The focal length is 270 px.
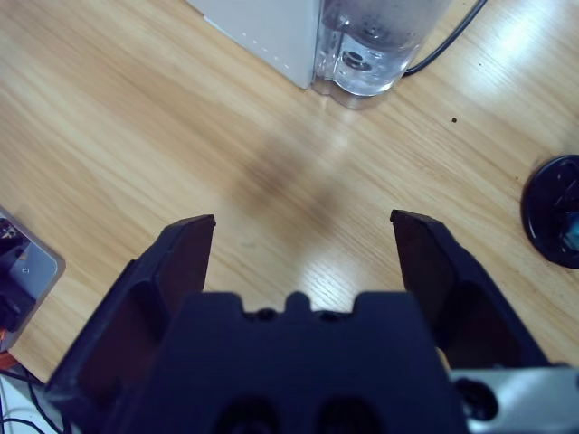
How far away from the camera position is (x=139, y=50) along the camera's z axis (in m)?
0.262

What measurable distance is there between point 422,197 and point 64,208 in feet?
1.138

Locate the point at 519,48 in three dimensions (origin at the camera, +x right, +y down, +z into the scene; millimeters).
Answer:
(228, -186, 265)

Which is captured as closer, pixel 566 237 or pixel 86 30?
pixel 566 237

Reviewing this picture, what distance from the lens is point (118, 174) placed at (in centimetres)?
25.8

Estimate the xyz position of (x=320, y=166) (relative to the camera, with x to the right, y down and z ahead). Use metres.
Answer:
(0.023, -0.061, 0.260)

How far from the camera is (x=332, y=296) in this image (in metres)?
0.257

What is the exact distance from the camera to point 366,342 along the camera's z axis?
0.049 m

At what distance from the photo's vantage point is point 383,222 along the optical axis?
0.259 m

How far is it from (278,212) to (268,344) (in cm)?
21.3

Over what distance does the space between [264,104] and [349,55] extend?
9.2cm

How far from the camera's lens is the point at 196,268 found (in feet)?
0.347

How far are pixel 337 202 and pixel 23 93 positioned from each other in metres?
0.335

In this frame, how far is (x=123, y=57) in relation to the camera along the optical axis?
0.858 feet

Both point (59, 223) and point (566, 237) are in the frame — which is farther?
point (59, 223)

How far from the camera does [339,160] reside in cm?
26.1

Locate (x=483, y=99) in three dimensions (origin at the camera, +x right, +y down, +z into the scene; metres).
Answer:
(0.185, -0.130, 0.264)

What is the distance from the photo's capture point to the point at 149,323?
77 mm

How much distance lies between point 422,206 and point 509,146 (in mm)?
108

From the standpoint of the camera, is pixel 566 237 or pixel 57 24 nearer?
pixel 566 237

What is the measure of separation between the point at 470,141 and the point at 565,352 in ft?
0.757
